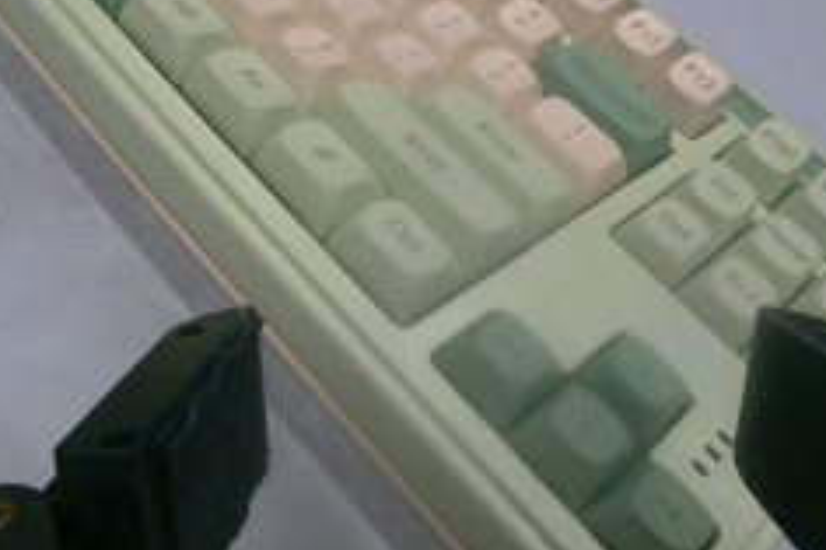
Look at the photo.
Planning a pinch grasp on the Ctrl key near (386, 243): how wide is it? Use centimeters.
2.2 cm.

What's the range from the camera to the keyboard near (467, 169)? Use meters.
0.158 m.

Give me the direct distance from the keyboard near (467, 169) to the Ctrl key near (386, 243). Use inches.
1.1 in.

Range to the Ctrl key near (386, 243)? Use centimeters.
14.1 cm.

